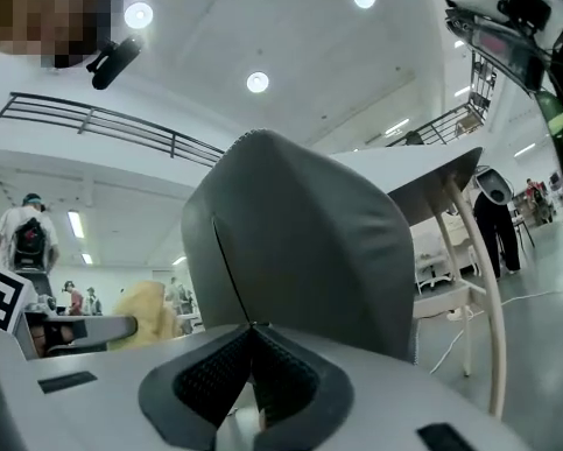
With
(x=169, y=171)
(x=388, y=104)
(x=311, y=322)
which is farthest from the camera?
(x=388, y=104)

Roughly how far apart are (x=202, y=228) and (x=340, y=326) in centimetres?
26.4

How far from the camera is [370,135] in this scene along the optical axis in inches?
289.83

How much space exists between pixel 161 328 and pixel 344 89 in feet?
23.913

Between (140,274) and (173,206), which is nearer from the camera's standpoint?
(173,206)

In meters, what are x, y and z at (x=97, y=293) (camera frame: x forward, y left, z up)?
(3.714, 6.018, -2.207)

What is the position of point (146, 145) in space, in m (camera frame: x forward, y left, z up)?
(2.295, 2.192, 1.392)

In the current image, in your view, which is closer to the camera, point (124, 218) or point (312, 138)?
point (124, 218)

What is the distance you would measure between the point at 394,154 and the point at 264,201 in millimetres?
4031

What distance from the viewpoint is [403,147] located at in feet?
10.229

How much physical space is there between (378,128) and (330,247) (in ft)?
30.044

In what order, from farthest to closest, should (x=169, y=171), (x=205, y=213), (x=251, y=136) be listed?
(x=169, y=171)
(x=205, y=213)
(x=251, y=136)

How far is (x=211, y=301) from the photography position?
300 millimetres

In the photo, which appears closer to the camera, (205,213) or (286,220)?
(286,220)

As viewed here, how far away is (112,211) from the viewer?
257.1 centimetres

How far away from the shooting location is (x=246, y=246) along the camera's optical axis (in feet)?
0.769

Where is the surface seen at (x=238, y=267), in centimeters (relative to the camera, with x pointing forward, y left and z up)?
(24.6, 6.2, -6.1)

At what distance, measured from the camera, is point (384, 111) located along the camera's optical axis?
614.5 cm

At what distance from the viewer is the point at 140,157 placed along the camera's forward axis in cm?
194.6

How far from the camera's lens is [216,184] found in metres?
0.266

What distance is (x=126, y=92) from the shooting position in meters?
2.310

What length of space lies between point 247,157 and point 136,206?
376.8cm

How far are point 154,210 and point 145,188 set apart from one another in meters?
0.828
